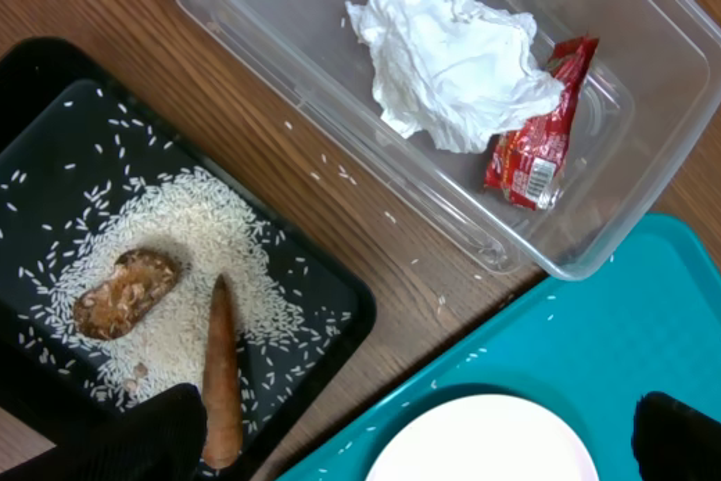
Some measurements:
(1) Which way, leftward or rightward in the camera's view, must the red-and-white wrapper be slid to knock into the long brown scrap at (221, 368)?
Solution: Leftward.
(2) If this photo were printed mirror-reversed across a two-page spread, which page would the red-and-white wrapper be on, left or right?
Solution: Left.
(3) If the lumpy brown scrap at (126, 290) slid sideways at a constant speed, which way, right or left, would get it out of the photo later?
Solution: Right.
